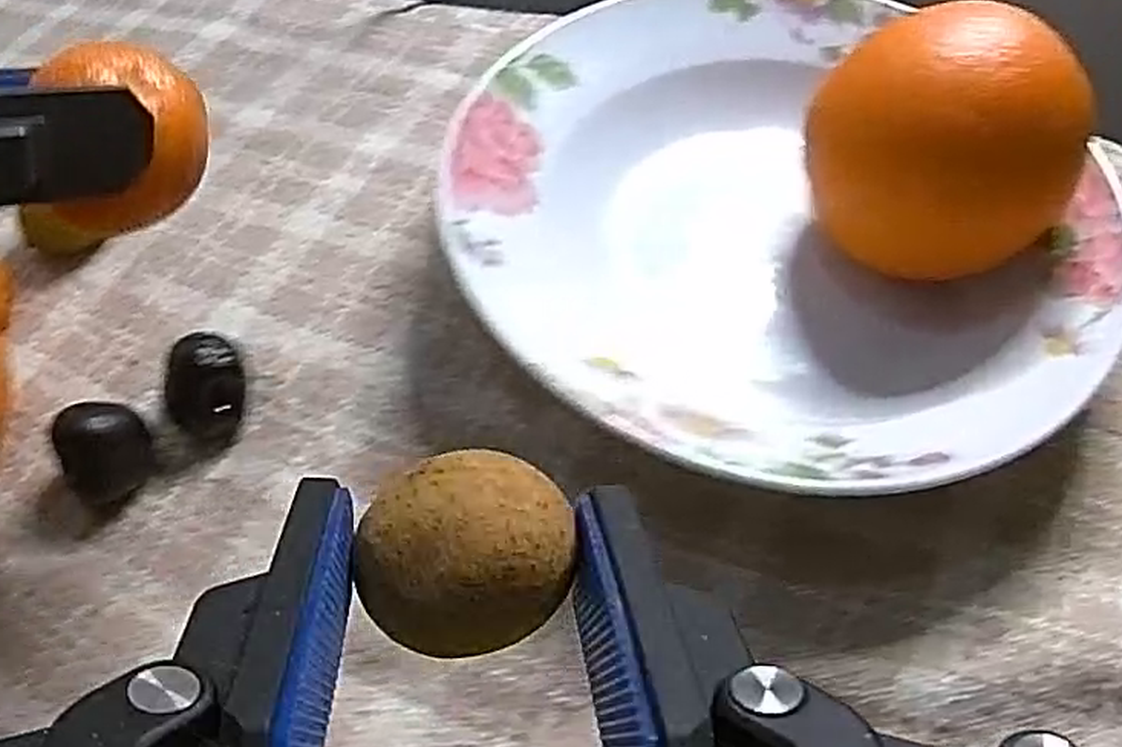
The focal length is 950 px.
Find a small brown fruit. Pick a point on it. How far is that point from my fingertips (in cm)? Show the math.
Where the fingertips would meet: pixel (460, 534), depth ≈ 12.9 cm
Small brown fruit: pixel (464, 547), depth ≈ 10.8 cm
Ahead = object depth − fingertip depth = 10.8 − 12.9 = -2.1 cm
Right of the fingertips ≈ 0.0 cm
Down from the fingertips ≈ -0.4 cm
Distance = √(ahead² + right² + down²) = √((-2.1)² + 0.0² + (-0.4)²) = 2.1 cm
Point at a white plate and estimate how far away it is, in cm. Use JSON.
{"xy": [636, 242], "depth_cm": 24.2}
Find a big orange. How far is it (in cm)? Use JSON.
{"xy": [949, 132], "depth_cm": 18.1}
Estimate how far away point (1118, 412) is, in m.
0.192
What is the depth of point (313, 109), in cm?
31.1
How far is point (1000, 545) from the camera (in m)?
0.175
